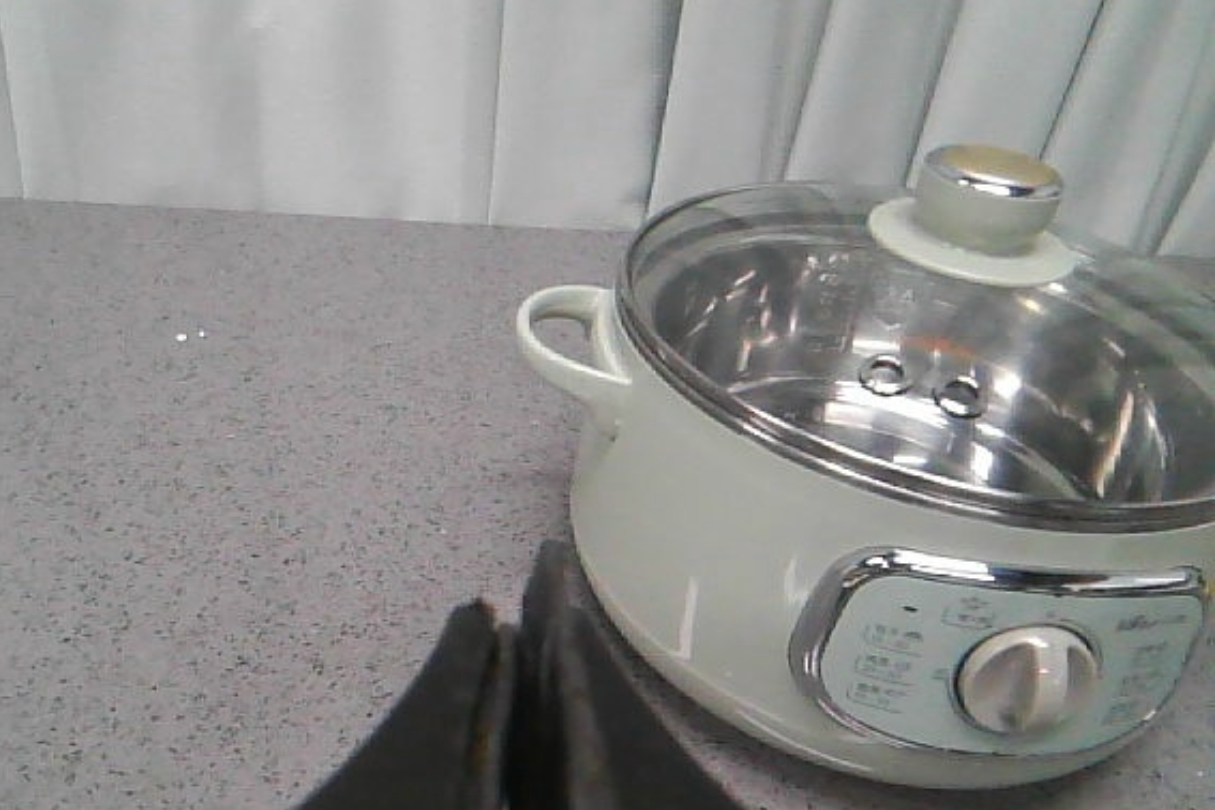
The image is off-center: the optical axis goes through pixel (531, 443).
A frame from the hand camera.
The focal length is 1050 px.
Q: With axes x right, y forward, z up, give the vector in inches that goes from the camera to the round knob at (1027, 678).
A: (5.6, 11.9, -2.6)
